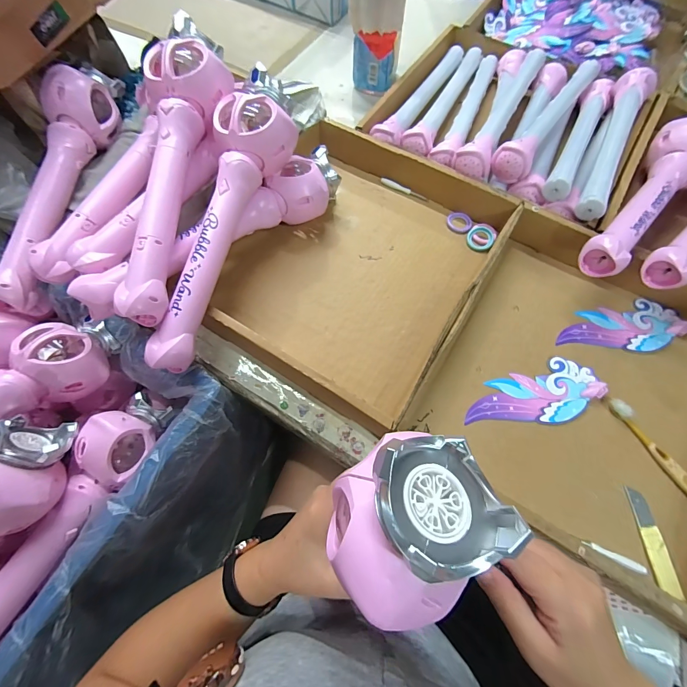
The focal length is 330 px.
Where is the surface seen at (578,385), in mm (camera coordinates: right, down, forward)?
(288, 51, 410)

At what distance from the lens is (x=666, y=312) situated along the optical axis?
449 millimetres

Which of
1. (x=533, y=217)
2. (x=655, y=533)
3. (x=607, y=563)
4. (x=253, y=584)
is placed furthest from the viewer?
(x=533, y=217)

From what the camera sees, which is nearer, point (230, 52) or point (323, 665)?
point (323, 665)

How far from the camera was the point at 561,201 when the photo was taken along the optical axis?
0.46 metres

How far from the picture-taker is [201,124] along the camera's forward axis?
16.00 inches

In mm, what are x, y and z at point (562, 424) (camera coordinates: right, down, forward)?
(259, 96, 396)

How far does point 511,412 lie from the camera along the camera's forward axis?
40.4 centimetres

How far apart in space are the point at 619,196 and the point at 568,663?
53.6cm

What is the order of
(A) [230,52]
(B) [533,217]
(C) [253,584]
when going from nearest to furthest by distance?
1. (C) [253,584]
2. (B) [533,217]
3. (A) [230,52]

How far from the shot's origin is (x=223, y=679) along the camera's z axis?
0.745ft

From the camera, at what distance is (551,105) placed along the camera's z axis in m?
0.53

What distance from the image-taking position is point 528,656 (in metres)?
0.22

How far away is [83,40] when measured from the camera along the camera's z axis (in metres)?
0.49

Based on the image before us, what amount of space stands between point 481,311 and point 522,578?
0.31 m

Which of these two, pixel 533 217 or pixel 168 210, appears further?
pixel 533 217

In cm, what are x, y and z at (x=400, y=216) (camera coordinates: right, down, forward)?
(8.9, -19.9, 52.2)

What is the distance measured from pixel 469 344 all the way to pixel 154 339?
376 mm

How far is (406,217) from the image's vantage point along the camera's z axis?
0.52 m

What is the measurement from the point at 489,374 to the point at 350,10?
24.39 inches

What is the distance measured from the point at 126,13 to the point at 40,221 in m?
0.59

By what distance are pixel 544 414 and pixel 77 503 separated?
0.53m

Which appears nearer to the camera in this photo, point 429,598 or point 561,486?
point 429,598
